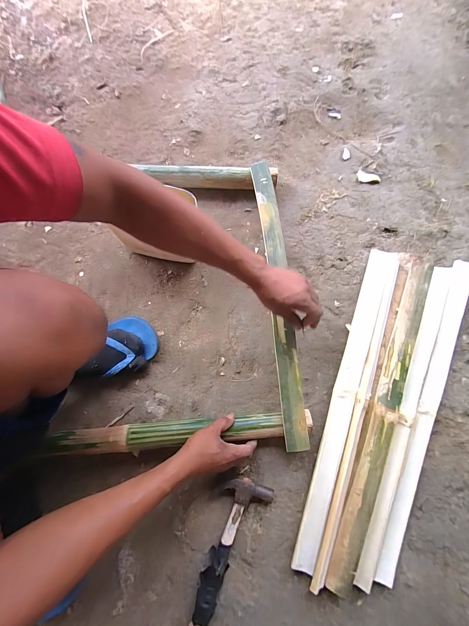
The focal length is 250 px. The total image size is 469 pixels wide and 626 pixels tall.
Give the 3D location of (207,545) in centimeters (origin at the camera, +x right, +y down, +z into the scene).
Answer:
(-5.1, 43.4, 46.9)

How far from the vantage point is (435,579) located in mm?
444

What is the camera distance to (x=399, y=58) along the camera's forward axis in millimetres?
727

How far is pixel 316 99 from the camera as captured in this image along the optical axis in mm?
685

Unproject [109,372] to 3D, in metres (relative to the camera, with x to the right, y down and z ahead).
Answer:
(-0.262, 0.125, 0.524)

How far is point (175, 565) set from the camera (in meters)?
0.472

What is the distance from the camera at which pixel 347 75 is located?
707 millimetres

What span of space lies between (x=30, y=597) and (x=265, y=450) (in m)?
0.364

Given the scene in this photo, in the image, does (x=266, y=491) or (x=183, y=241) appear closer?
(x=183, y=241)

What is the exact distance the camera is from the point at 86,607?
0.464 metres

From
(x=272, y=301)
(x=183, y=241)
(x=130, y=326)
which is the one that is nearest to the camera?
(x=183, y=241)

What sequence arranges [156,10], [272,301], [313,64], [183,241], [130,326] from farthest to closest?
1. [156,10]
2. [313,64]
3. [130,326]
4. [272,301]
5. [183,241]

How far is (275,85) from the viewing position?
0.696 meters

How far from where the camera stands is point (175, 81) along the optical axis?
2.378 ft

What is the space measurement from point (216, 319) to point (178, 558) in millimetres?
463

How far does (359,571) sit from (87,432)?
0.548 metres

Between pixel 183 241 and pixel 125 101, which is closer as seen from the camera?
pixel 183 241

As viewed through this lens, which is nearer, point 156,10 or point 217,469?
point 217,469

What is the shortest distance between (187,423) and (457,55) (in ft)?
4.153

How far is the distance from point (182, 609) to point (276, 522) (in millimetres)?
225

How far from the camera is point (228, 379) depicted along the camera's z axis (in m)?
0.537

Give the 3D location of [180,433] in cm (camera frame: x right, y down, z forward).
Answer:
(-10.2, 22.6, 47.3)
